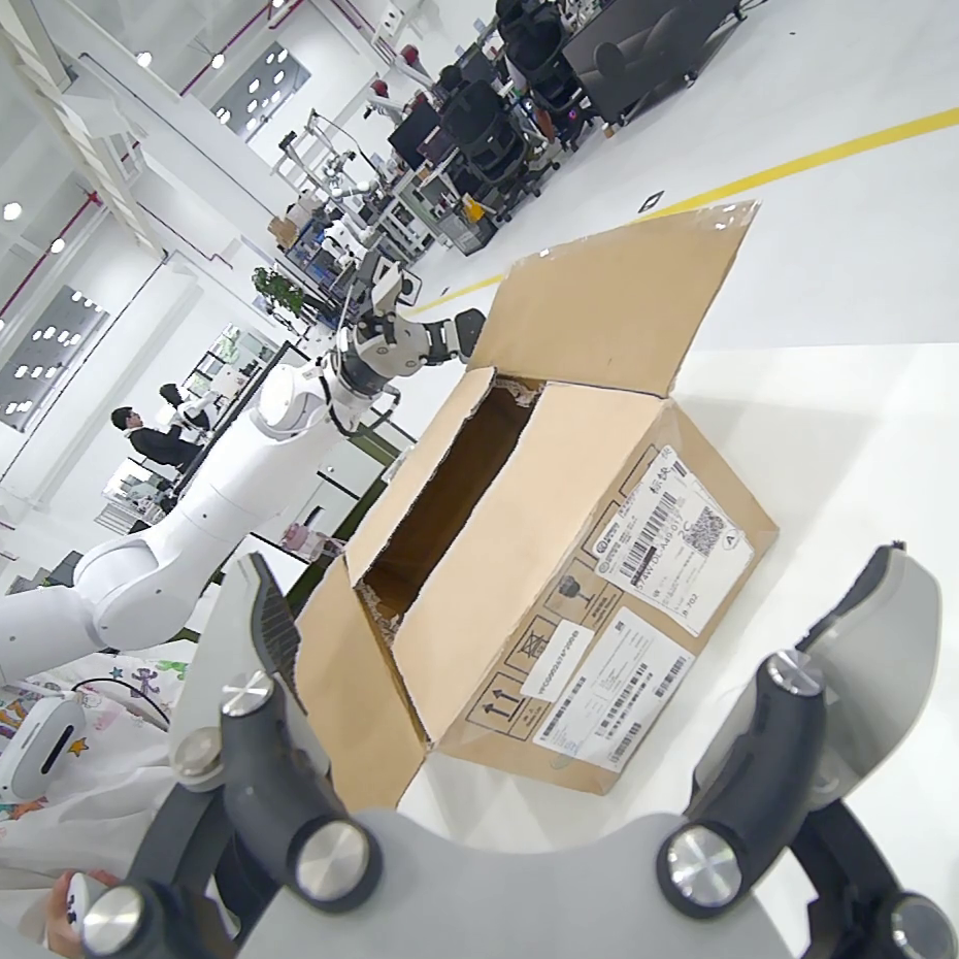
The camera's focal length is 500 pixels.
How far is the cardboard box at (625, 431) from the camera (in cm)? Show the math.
True span ≈ 32.1 cm
Endpoints: (435, 746), (740, 243)
Apparent span = sqrt((740 - 435)^2 + (746 - 243)^2) = 588 px
Distance = focal length * true span / apparent span = 500 * 32.1 / 588 = 27.3 cm
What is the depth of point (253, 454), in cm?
55.7
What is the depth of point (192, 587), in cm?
60.8
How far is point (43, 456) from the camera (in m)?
5.145
